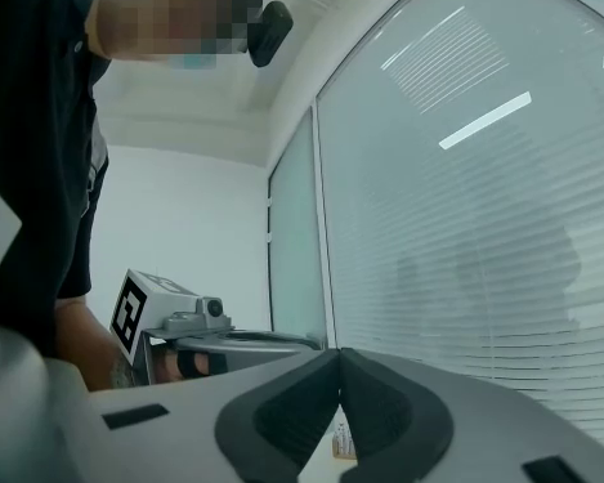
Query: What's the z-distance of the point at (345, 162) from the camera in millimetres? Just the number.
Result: 752
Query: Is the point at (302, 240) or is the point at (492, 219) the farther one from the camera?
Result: point at (302, 240)
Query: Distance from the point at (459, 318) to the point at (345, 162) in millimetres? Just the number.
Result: 676
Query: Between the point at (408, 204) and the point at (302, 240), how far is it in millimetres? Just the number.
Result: 659
